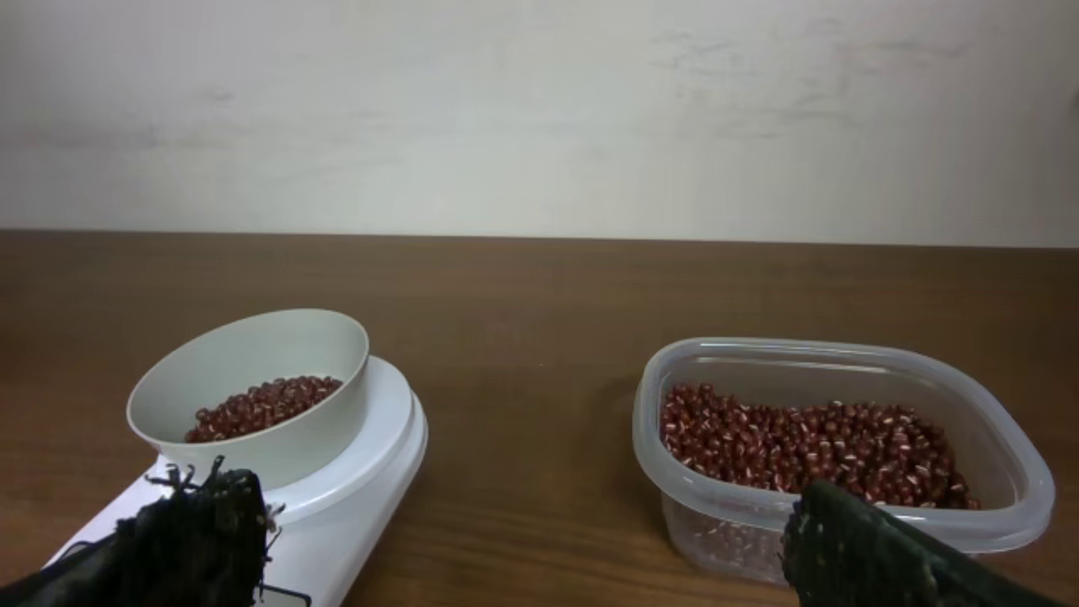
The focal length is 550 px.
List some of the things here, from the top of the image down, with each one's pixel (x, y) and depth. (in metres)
- white bowl: [203, 371]; 0.320 m
- white kitchen scale: [332, 518]; 0.278 m
- clear plastic container: [717, 525]; 0.234 m

